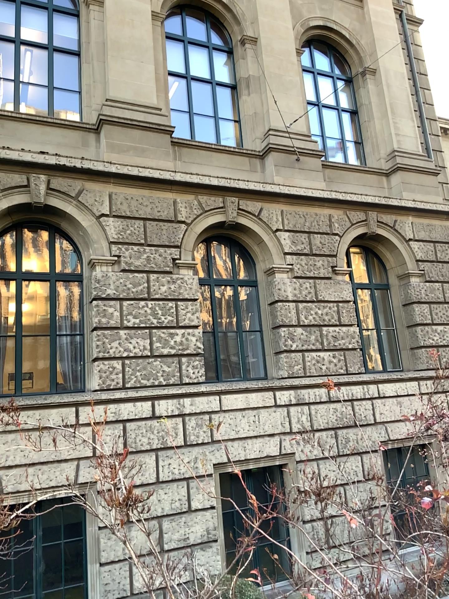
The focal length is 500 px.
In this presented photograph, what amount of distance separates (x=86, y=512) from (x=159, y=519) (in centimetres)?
29

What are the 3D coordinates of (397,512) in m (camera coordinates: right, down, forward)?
(0.84, 1.06, 2.40)

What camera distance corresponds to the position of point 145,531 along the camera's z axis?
194cm

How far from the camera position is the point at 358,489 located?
2.55 m

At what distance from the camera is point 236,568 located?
6.42 feet

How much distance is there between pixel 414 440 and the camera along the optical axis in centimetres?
287

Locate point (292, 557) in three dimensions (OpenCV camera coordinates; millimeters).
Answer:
(261, 998, 1876)

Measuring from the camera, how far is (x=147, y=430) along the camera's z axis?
6.65 feet

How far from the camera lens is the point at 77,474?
193 centimetres

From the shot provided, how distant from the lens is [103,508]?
1652 mm

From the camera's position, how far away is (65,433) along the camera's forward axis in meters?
1.94

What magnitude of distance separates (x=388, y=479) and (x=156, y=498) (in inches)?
51.1

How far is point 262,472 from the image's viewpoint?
295 cm

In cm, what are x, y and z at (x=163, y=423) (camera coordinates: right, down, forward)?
(-25, 55, 208)
